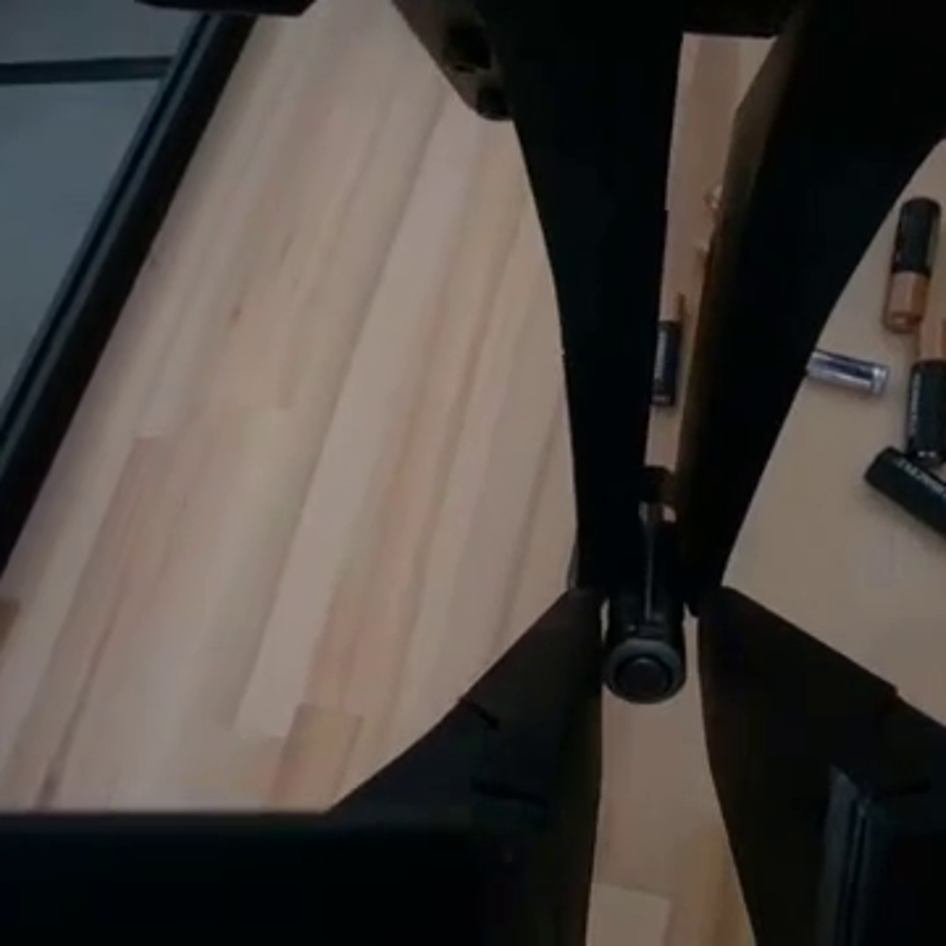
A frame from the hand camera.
Estimate the straight-line distance from the gripper tips to the battery @ <639, 645>. Reply in plain English.

0.8 cm from the fingertips.

